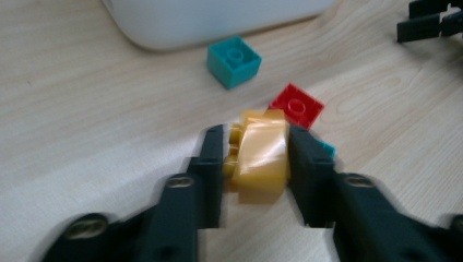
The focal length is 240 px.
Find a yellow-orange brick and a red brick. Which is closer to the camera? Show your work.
Yellow-orange brick: at (261, 156), depth ≈ 9.1 cm
Red brick: at (296, 105), depth ≈ 17.3 cm
Comparison: 9.1 < 17.3
Closer to the camera: yellow-orange brick
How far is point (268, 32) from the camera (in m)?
0.249
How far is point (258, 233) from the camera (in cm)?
13.9
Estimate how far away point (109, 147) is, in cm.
14.9
